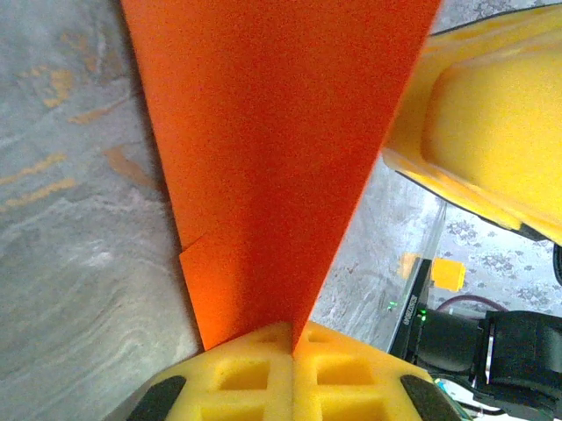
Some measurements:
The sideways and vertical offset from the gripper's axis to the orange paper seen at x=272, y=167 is zero centimetres left and five centimetres up.
